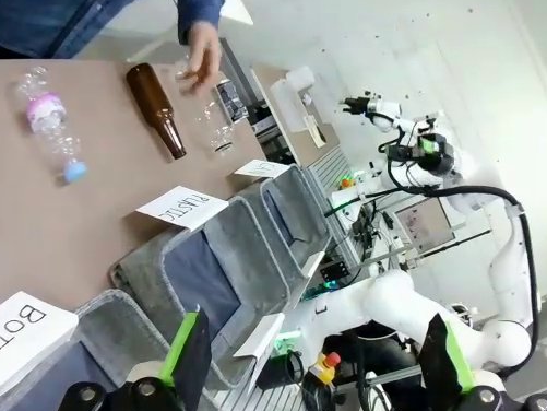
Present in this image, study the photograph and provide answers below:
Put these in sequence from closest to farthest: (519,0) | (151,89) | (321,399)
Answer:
(151,89) < (321,399) < (519,0)

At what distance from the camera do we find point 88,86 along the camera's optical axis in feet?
1.988

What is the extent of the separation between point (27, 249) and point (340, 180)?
2.129 metres

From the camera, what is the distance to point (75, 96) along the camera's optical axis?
571mm

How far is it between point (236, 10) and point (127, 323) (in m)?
1.473

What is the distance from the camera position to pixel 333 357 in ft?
3.832

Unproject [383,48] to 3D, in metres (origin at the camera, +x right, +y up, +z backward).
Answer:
(0.968, 1.409, -3.262)

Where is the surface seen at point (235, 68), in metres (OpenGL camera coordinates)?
(-0.376, 1.333, -3.694)

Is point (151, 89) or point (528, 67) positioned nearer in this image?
point (151, 89)

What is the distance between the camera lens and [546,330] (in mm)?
3252

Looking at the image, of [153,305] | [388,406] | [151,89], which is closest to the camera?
[153,305]

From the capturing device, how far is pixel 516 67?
2932 mm

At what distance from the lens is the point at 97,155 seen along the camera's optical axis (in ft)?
1.874

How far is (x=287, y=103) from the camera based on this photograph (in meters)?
2.106

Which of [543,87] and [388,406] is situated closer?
[388,406]

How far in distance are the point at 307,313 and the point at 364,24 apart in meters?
3.024

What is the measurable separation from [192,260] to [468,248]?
3.402 meters

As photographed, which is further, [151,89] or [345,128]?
[345,128]

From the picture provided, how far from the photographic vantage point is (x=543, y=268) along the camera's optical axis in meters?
3.386

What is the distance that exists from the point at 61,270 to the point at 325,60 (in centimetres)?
339.6

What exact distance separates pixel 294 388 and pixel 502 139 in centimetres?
315.5

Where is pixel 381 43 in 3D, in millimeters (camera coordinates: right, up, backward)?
(948, 1457, -3252)

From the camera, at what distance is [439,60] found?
314.8cm
